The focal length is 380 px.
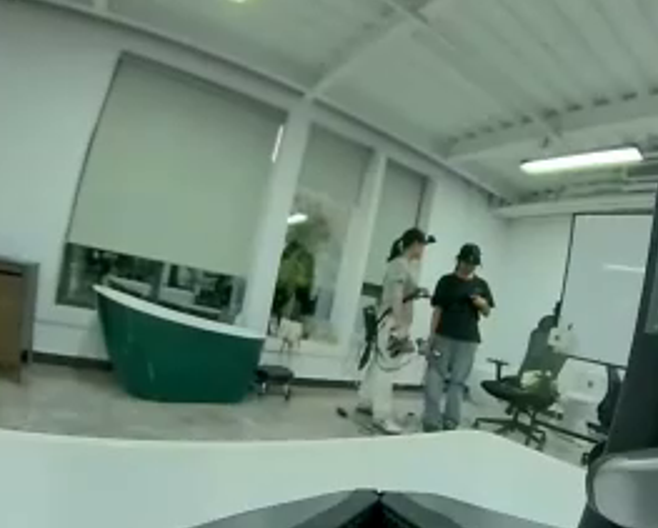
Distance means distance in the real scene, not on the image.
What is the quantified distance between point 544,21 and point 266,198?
2.567 meters

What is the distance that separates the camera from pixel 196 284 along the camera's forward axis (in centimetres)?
323.3

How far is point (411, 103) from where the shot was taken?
343.0cm

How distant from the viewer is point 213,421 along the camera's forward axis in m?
2.235

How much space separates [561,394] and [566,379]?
1.151 feet

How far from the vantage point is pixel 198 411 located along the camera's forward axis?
7.749 ft

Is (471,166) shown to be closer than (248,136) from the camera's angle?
No

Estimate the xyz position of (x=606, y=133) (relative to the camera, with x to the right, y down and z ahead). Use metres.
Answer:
(2.463, -1.254, 2.845)

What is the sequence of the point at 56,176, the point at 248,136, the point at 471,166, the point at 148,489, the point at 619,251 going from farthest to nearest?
the point at 471,166
the point at 248,136
the point at 56,176
the point at 619,251
the point at 148,489

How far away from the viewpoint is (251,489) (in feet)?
2.046

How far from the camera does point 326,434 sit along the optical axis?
2.405 m

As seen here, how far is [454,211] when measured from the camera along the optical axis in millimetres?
4418

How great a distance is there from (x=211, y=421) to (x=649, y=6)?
3.622 meters

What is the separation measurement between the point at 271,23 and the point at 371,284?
2.583 meters

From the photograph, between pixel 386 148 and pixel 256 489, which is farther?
pixel 386 148

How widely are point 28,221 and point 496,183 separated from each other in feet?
15.593

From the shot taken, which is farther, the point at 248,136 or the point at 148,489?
the point at 248,136

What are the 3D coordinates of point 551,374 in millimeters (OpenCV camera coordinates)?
(1924, 933, 2838)

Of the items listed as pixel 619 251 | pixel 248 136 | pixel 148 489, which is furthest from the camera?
pixel 248 136

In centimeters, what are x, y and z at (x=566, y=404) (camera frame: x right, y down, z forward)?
(213.1, 123.8, 284.7)

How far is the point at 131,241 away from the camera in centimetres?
292.4

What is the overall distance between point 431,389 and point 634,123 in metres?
2.635

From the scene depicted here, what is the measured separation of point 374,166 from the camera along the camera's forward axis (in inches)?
154.73
